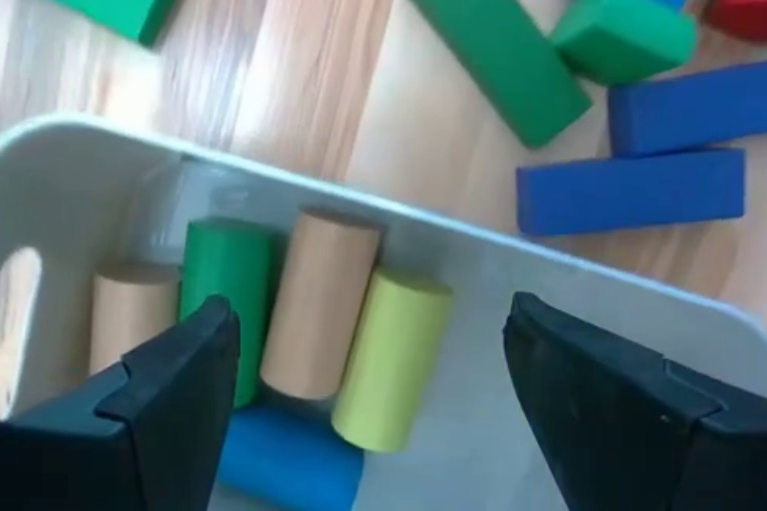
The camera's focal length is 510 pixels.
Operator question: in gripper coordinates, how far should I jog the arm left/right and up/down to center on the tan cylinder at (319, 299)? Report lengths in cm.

1.2 centimetres left; 2.1 centimetres down

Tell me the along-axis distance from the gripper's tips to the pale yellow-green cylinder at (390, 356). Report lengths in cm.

4.7 centimetres

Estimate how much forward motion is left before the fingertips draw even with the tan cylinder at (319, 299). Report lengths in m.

0.051 metres

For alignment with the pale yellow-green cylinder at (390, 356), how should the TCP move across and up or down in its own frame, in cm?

1.2 centimetres right; 4.0 centimetres down

